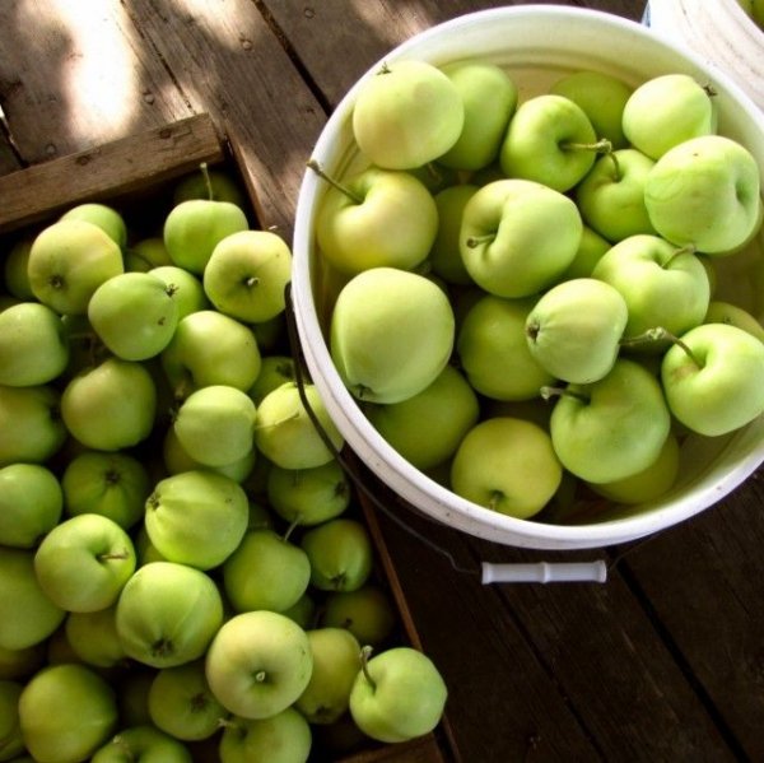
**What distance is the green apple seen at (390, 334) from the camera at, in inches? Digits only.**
29.2

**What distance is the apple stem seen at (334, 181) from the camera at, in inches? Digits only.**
31.2

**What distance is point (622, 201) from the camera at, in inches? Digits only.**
31.9

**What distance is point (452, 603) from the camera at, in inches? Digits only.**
38.0

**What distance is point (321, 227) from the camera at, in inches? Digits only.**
31.7

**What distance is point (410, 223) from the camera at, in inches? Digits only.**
31.0

